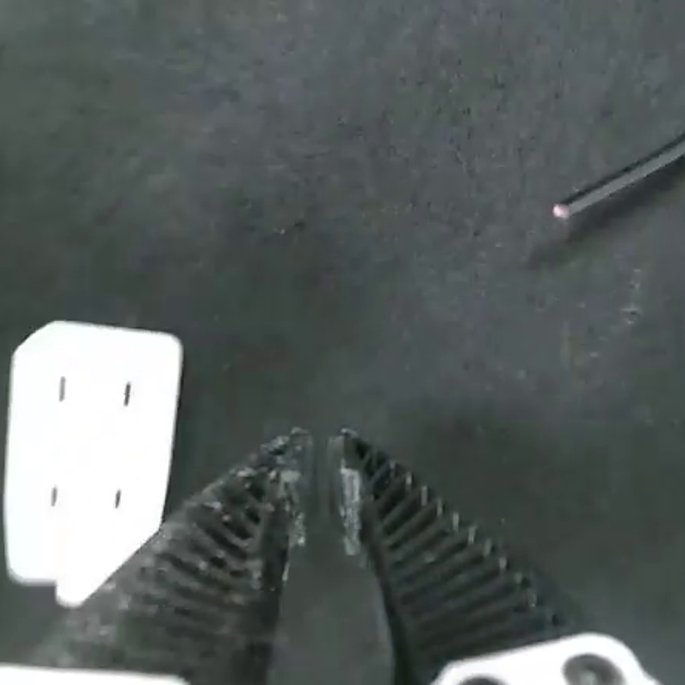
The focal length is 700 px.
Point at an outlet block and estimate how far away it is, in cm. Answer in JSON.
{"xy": [91, 448], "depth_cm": 15.6}
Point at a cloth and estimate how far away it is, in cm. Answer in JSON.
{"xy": [435, 233], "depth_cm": 15.9}
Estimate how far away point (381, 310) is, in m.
0.16
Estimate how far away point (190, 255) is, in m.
0.15
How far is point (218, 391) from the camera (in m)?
0.16
